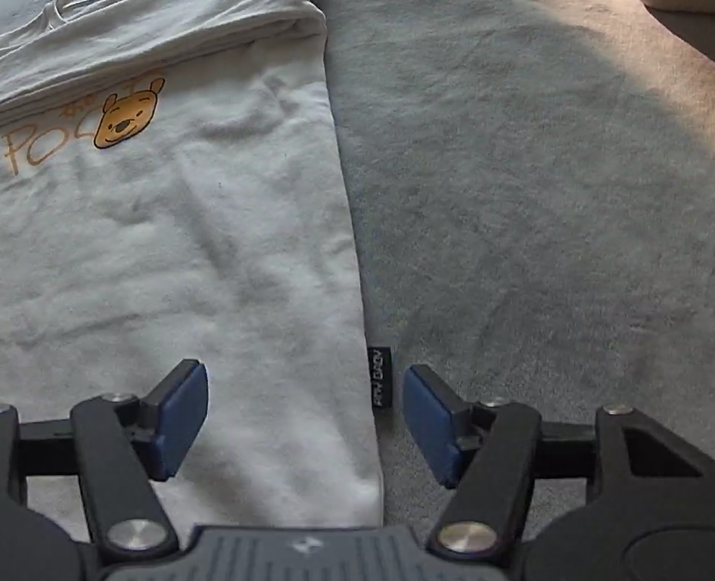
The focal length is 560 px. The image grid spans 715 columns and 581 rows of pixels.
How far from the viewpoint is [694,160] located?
23.7cm

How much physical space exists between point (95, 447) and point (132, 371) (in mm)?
176

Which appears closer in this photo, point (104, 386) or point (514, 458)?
point (514, 458)

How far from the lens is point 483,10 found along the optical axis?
1.030ft

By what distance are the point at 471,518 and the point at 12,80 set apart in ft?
1.529

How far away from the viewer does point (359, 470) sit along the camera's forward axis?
0.200 metres

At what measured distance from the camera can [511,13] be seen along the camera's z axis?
309 mm

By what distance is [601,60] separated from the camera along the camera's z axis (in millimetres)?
279

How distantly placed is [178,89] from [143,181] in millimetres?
77

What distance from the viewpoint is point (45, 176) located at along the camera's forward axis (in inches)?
12.48

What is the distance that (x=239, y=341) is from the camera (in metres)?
0.236

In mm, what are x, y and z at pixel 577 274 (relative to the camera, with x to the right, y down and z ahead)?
(92, -5, 223)

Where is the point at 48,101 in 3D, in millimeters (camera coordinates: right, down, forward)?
(-226, -136, 351)

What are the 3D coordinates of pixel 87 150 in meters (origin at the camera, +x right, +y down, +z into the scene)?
(-0.170, -0.087, 0.319)

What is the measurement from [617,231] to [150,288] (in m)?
0.218

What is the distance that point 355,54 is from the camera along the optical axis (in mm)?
319

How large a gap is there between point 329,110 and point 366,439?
17.7 cm

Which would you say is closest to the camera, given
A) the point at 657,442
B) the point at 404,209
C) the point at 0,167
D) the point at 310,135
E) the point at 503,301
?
the point at 657,442

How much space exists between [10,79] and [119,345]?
292 mm

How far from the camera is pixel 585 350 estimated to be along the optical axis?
20.9 cm

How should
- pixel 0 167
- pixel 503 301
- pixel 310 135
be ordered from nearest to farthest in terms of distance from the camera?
pixel 503 301 < pixel 310 135 < pixel 0 167

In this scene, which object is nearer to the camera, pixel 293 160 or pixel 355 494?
pixel 355 494

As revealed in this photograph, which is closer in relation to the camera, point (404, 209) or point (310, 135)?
point (404, 209)
